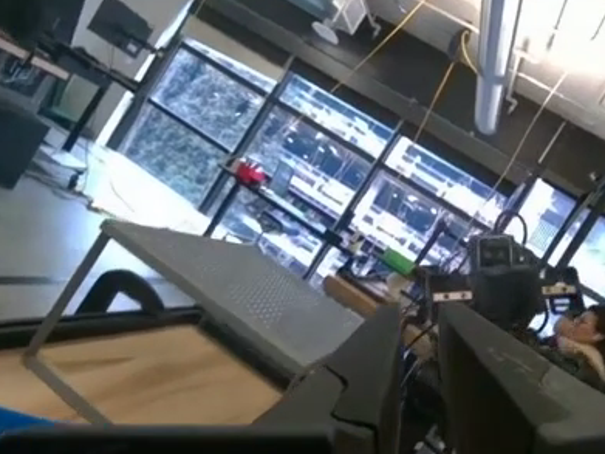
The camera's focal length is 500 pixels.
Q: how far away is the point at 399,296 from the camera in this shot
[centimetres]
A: Maybe 219.9 cm.
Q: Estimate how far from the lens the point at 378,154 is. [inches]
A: Roughly 169.6 in.
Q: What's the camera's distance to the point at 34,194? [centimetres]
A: It's roughly 394.7 cm from the lens.
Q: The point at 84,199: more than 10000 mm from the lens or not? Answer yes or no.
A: No.
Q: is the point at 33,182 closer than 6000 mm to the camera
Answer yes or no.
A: Yes.
